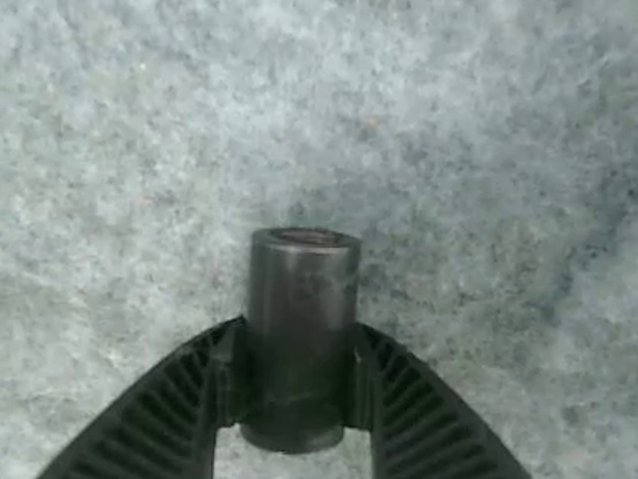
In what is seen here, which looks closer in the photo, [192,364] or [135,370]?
[192,364]

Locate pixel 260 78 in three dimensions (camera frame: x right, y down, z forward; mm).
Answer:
(-10, -28, 120)

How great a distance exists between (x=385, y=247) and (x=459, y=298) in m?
0.017

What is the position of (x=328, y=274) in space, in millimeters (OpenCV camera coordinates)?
(2, 6, 108)

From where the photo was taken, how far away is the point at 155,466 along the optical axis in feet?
0.291

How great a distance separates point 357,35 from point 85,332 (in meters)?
0.073

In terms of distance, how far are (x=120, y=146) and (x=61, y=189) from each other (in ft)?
0.043

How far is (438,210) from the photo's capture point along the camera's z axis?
0.123 m

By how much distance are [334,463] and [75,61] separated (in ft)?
0.286

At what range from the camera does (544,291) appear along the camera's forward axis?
0.125 meters

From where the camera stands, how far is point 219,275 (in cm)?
12.6

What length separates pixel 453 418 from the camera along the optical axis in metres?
0.097

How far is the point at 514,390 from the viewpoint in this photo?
129 millimetres

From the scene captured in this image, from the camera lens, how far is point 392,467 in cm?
9.1

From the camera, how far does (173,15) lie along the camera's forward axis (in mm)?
118

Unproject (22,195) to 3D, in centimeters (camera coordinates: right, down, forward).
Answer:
(-5.3, -0.8, 12.4)

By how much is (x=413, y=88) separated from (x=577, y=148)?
0.103 ft

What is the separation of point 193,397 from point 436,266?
5.0 cm

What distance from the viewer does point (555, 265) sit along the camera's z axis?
125mm
